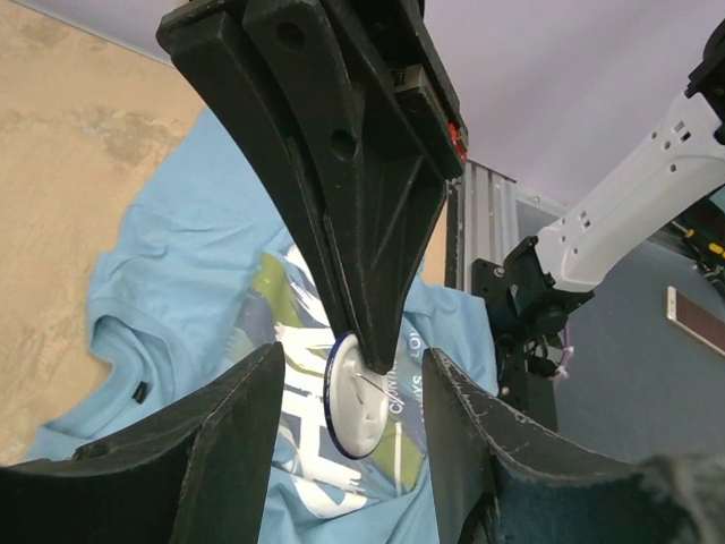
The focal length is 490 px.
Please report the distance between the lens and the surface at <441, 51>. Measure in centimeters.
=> Roughly 63.6 centimeters.
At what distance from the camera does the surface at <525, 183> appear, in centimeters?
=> 79.1 centimeters from the camera.
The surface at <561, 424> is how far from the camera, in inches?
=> The surface at <561, 424> sits about 22.1 inches away.
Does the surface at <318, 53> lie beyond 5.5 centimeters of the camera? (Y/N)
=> Y
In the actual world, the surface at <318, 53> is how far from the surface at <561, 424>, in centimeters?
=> It comes to 54.6 centimeters.
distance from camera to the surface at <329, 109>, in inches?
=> I'd estimate 5.6 inches.
